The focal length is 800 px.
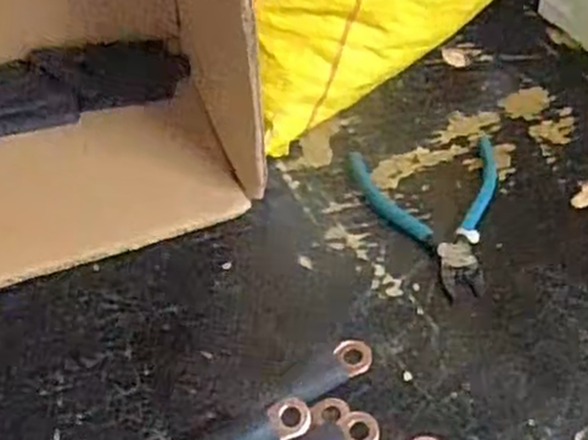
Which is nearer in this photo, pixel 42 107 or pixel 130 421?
pixel 130 421

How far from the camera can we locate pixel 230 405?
1.349ft

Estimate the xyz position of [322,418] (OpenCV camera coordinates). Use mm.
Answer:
(14, 98, 395)

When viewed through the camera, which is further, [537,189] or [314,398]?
[537,189]

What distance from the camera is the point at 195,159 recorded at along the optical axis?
1.736 feet

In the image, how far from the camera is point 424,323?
0.44m

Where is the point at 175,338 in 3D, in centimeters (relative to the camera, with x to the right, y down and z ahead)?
(-6.4, 6.4, 43.7)

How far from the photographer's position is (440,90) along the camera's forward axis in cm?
55.6

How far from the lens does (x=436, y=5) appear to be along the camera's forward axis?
487 mm

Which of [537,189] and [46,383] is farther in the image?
[537,189]

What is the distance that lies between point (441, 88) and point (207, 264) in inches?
8.44

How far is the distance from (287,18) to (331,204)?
118 mm

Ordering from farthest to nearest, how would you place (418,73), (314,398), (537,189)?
(418,73)
(537,189)
(314,398)

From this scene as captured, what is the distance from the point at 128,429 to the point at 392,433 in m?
0.13

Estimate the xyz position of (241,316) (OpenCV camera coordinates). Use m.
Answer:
(-0.029, 0.053, 0.445)

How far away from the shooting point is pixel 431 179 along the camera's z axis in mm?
502

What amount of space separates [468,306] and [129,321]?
0.613ft

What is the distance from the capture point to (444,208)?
48.5cm

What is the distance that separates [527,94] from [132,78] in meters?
0.27

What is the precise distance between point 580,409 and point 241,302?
188mm

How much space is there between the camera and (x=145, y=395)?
419 mm

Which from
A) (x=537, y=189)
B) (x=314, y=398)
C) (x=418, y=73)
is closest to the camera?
(x=314, y=398)

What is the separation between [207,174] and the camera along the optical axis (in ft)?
1.72
